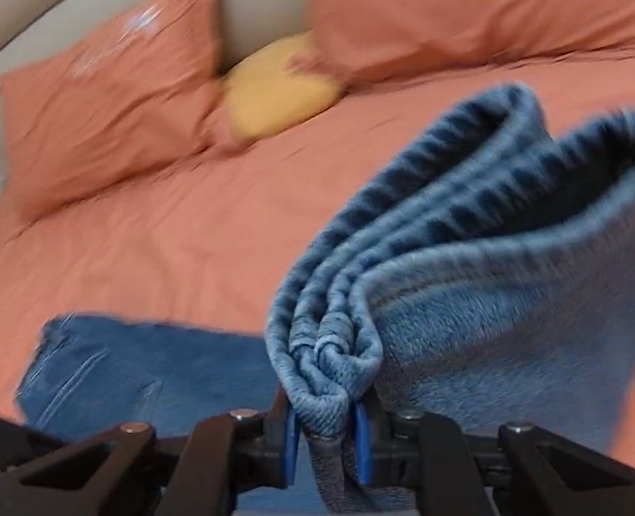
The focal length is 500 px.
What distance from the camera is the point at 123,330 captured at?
0.596 meters

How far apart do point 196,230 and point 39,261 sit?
41.9 cm

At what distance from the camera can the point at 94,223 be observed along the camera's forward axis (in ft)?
2.917

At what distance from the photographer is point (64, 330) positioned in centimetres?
60.3

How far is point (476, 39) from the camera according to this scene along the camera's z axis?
0.684 metres

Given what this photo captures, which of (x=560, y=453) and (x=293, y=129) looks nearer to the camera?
(x=560, y=453)

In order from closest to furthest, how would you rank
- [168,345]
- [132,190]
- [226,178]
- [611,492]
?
[611,492], [168,345], [226,178], [132,190]

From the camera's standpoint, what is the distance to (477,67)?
2.357 ft

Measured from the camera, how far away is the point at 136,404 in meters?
0.494

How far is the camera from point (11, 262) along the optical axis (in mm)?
947

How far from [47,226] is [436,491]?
43.58 inches

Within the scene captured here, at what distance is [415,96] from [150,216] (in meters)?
0.467

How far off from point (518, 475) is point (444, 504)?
19 mm

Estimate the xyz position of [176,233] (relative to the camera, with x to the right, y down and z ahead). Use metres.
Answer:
(-0.209, -0.037, 0.727)

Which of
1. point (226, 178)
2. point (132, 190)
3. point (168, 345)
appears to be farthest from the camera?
point (132, 190)

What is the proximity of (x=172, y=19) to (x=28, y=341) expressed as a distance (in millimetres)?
614

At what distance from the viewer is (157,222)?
0.766 meters

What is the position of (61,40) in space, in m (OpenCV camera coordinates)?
(-0.618, -0.527, 1.017)

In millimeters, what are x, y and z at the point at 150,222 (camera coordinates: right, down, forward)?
(-271, -58, 781)

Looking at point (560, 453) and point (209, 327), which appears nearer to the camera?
point (560, 453)

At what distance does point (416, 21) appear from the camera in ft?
2.289
